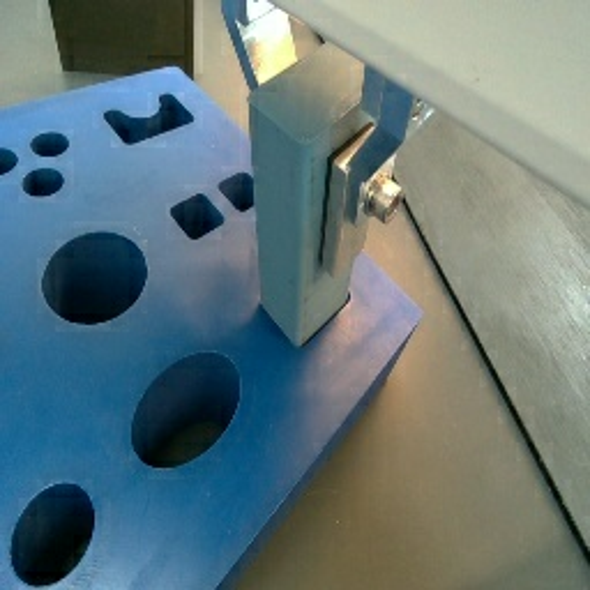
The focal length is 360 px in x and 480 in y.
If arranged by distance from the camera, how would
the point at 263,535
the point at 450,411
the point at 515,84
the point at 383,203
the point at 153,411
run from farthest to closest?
the point at 450,411 > the point at 153,411 > the point at 263,535 > the point at 383,203 > the point at 515,84

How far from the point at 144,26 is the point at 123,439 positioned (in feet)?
1.011

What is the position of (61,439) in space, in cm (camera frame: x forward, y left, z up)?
(13.1, 8.3, -3.9)

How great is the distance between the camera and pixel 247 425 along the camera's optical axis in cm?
14.4

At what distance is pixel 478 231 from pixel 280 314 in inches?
8.03

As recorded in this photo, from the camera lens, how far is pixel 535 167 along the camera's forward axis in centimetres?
6.3

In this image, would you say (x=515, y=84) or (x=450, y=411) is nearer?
(x=515, y=84)

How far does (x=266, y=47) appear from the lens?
12.2cm

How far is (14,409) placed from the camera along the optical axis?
13.4cm

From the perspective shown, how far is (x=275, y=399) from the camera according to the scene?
0.500 ft

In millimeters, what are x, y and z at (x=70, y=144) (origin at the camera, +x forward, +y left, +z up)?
(214, 130, 69)

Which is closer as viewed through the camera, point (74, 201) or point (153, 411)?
point (153, 411)

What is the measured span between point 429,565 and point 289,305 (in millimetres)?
127

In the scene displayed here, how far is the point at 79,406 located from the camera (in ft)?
0.452

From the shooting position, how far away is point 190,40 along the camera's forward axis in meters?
0.348

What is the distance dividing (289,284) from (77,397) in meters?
0.089

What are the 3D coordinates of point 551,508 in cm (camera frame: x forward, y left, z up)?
(21.2, -15.6, -9.4)

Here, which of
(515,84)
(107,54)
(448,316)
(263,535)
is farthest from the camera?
(107,54)

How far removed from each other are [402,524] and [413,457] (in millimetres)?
31

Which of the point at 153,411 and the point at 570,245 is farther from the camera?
the point at 570,245

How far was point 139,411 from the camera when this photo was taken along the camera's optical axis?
5.67 inches

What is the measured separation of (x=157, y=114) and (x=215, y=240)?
103mm

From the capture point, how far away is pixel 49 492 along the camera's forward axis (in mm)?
123
